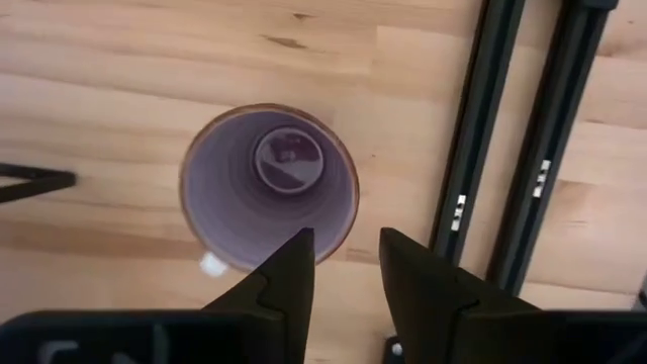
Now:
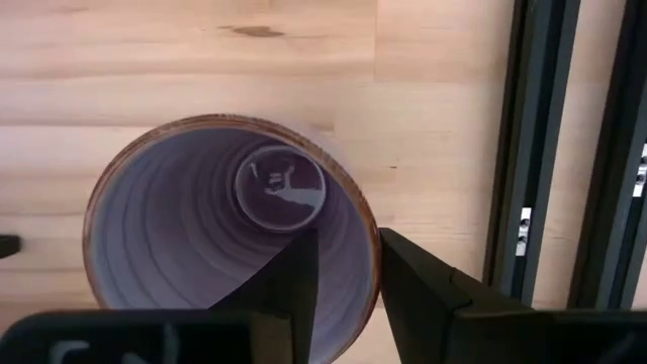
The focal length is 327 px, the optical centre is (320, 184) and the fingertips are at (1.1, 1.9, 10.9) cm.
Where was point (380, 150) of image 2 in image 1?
[366, 142]
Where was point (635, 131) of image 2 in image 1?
[538, 151]
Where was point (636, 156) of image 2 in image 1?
[538, 168]
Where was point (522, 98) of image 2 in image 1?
[467, 117]
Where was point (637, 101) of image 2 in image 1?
[542, 130]
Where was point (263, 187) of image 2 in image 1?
[276, 159]
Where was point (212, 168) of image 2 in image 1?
[246, 142]
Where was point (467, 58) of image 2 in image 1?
[434, 83]
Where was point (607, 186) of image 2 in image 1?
[518, 188]
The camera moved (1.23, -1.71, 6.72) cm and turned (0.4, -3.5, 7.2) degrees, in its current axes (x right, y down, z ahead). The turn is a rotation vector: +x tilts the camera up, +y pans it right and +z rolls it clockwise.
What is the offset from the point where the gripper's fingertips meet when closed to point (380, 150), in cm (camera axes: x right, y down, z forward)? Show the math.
In image 1: (366, 142)
Lens distortion: small, but the point shifts too little to triangulate reliably
Estimated depth: about 18.8 cm
Right of the camera = (x - centre x) * depth / focal length = (380 - 320) * 18.8 / 327 = 3.4 cm
Down from the camera = (y - centre y) * depth / focal length = (150 - 184) * 18.8 / 327 = -2.0 cm
Offset = (right, down, depth) - fingertips = (3.4, -2.0, 18.8) - (1.1, 1.9, 10.9) = (2.3, -3.9, 7.9) cm
Between the fingers? no
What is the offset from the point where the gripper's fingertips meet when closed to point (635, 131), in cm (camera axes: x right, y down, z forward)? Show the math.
In image 1: (538, 151)
Lens distortion: small
With the camera's turn undone = (538, 151) rotated by (-0.4, 3.5, -7.2) degrees = (562, 122)
Parallax in x = 562 - 635 = -73 px
Pixels from centre = 562 - 320 = 242 px
Depth = (focal length * move right - pixels from centre * move ahead) / parallax = (327 * 1.23 - 242 * 6.72) / (-73) = (402.21 - 1626.24) / (-73) = -1224.03 / (-73) = 16.8 cm
Right of the camera: about 16.4 cm
Down from the camera: about -2.7 cm
Offset = (right, down, depth) - fingertips = (16.4, -2.7, 16.8) - (1.1, 1.9, 10.9) = (15.3, -4.6, 5.9) cm
Between the fingers? no
